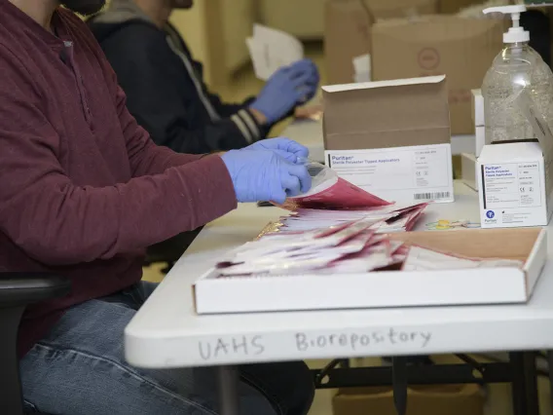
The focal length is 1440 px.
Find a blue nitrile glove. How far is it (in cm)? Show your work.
Pixel: (265, 175)
Edges: (223, 161), (310, 186)
Size in the image = √((310 - 223)² + (186 - 161)²) = 91 px
True size ≈ 13.3 cm
Distance = focal length × true size / size in the image = 1440 × 13.3 / 91 = 210.5 cm
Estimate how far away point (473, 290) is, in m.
1.796
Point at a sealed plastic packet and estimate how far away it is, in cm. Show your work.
Pixel: (331, 192)
Edges: (286, 199), (390, 204)
Size in the image = √((390 - 286)² + (204 - 199)²) = 104 px
True size ≈ 16.2 cm
Distance = focal length × true size / size in the image = 1440 × 16.2 / 104 = 224.3 cm
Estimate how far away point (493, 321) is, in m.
1.759
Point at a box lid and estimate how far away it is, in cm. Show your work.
Pixel: (387, 114)
Edges: (323, 119), (448, 108)
Size in the image = √((448 - 323)² + (119 - 108)²) = 125 px
True size ≈ 21.1 cm
Distance = focal length × true size / size in the image = 1440 × 21.1 / 125 = 243.1 cm
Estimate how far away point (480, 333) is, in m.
1.763
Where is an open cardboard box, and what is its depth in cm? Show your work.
Pixel: (391, 281)
Edges: (196, 304), (543, 260)
Size in the image = √((543 - 196)² + (304 - 260)²) = 350 px
True size ≈ 44.5 cm
Distance = focal length × true size / size in the image = 1440 × 44.5 / 350 = 183.1 cm
